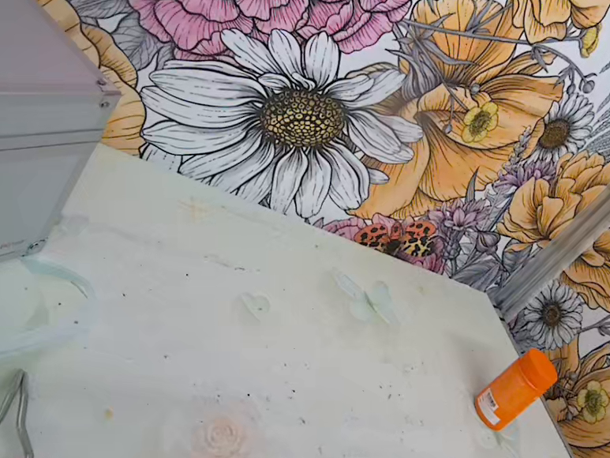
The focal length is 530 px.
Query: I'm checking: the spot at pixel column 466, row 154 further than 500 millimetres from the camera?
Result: Yes.
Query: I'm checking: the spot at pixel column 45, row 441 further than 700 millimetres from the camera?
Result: No.
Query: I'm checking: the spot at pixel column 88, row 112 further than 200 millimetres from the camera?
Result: Yes.
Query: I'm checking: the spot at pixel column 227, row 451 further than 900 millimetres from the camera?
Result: No.
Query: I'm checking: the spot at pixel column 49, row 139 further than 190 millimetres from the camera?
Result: Yes.
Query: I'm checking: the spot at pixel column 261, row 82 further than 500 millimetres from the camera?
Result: Yes.
